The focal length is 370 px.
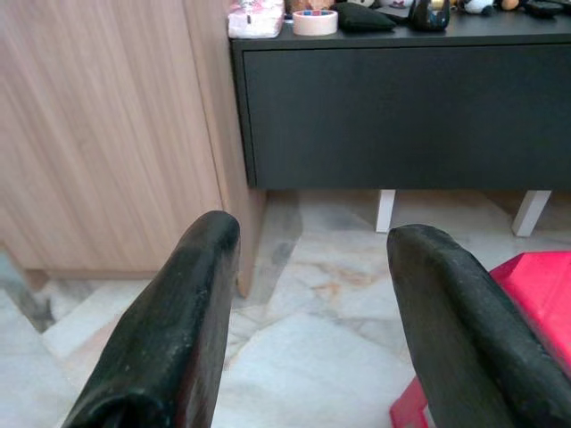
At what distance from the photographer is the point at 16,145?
681mm

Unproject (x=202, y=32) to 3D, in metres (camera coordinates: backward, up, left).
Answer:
(-0.565, 0.282, 0.139)

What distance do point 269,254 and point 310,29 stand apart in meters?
0.581

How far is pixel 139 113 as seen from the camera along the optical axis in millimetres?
626

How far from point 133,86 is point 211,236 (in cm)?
60.4

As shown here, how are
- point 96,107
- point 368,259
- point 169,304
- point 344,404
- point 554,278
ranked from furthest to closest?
1. point 368,259
2. point 344,404
3. point 96,107
4. point 554,278
5. point 169,304

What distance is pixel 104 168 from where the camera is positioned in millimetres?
701

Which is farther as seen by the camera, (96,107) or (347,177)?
(347,177)

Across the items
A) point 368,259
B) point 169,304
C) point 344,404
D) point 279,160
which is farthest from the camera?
point 368,259

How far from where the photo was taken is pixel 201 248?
7.8 cm

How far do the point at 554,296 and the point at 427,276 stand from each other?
0.349 meters

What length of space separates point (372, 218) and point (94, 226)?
0.771 metres

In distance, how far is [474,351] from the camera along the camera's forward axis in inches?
2.40

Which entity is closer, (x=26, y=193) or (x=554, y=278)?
(x=554, y=278)

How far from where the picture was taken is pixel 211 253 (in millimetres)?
77

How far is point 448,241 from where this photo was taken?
0.282ft

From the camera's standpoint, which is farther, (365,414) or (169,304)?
(365,414)

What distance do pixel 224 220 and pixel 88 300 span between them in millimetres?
973

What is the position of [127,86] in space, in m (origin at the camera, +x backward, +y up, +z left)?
(-0.597, 0.207, 0.271)

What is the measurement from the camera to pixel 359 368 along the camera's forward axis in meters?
0.753

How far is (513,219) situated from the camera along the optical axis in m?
1.104

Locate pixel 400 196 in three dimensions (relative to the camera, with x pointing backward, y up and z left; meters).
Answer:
(-1.218, 0.052, -0.368)

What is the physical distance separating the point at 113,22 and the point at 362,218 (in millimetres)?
837
